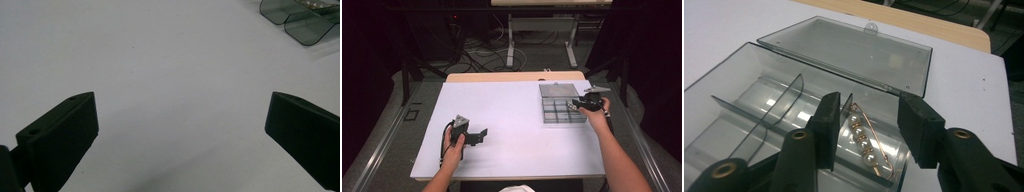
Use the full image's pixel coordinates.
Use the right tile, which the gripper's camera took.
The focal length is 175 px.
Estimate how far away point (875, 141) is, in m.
0.17
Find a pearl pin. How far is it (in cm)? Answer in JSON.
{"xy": [862, 140], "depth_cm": 16.1}
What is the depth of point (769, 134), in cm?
16.4
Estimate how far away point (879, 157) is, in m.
0.16
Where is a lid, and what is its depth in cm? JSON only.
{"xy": [844, 52], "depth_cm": 23.3}
